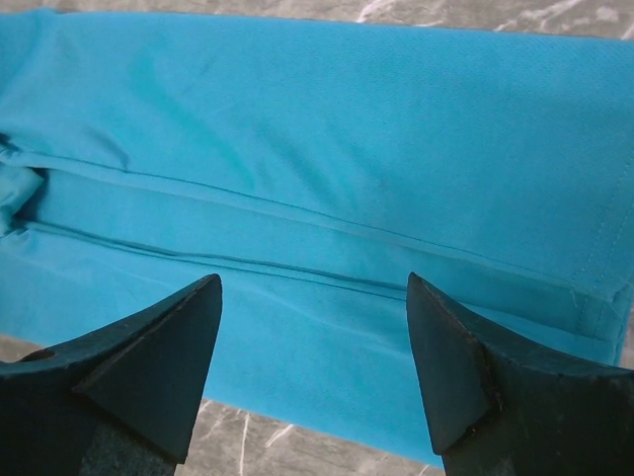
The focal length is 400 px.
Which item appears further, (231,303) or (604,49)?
(231,303)

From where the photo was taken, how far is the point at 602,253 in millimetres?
183

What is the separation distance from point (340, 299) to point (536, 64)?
0.496 ft

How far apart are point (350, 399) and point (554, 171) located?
164 mm

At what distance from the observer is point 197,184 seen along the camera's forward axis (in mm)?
241

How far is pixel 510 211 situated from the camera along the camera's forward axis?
0.192 m

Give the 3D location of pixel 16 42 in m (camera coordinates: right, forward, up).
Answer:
(-0.198, 0.264, 0.129)

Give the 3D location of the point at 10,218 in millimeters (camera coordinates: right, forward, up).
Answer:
(-211, 276, 14)

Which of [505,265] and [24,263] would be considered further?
[24,263]

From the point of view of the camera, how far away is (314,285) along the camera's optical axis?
0.230m

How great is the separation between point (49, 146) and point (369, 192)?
0.721ft

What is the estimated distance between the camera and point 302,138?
21.7cm

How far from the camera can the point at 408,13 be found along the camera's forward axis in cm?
19.2

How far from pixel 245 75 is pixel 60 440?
199 millimetres

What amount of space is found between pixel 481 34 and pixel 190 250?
0.199 m

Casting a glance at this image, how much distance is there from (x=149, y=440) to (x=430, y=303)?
0.079 meters

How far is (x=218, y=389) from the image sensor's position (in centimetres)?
26.2

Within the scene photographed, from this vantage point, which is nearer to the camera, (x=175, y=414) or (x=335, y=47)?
(x=175, y=414)

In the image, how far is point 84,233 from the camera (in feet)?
0.902

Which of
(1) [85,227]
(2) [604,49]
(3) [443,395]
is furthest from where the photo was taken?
(1) [85,227]

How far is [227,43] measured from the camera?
0.220m

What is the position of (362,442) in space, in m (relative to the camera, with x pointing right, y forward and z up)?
(0.027, 0.238, -0.123)

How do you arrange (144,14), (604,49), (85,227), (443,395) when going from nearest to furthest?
(443,395)
(604,49)
(144,14)
(85,227)
